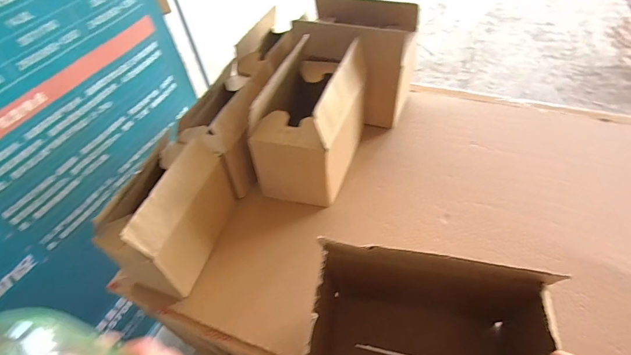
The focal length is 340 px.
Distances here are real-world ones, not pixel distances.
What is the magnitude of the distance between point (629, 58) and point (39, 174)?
280.2 centimetres

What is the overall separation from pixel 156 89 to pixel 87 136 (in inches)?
8.28

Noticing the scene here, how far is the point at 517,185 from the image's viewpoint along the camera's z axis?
0.645 m

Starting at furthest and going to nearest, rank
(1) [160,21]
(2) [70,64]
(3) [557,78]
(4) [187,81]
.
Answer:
(3) [557,78] > (4) [187,81] > (1) [160,21] > (2) [70,64]

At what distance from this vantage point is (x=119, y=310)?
1005 millimetres

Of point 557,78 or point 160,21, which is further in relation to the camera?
point 557,78

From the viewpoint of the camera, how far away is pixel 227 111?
560 mm

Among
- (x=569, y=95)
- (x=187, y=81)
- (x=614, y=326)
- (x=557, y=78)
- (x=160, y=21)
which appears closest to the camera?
(x=614, y=326)

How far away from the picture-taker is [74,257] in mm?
828

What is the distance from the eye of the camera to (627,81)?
1.946m

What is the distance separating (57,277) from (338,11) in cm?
88.5

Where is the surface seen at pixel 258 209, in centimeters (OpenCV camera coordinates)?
(-10.9, 6.2, 66.0)

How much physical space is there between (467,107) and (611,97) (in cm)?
177.5

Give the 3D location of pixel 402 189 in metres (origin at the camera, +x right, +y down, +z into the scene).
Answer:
(0.167, 0.023, 0.657)

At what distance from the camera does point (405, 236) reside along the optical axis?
0.594 meters

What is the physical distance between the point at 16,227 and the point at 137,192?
37.7cm

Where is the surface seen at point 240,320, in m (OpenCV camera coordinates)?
(-0.115, 0.221, 0.527)

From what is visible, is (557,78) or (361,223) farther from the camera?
(557,78)

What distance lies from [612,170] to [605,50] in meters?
2.120

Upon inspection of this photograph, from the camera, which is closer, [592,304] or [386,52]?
[592,304]

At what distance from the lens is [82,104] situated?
0.742 metres

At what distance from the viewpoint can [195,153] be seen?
0.522 metres

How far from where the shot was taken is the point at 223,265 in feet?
1.933
